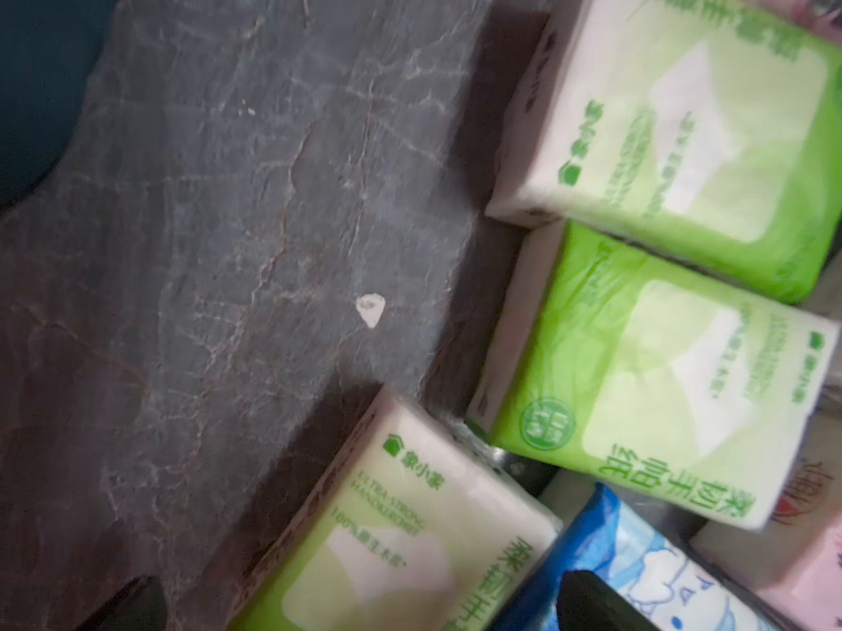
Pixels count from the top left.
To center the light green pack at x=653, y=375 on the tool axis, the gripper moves 66 millimeters to the right and 42 millimeters up.
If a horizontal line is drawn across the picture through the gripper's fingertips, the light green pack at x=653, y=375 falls above it.
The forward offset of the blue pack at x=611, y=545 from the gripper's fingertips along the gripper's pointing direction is 9 millimeters.
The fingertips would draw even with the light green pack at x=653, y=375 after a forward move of 21 millimeters.
